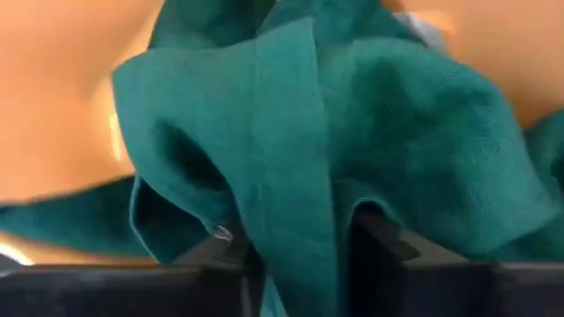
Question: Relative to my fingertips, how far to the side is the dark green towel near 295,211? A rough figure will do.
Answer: 7mm to the left

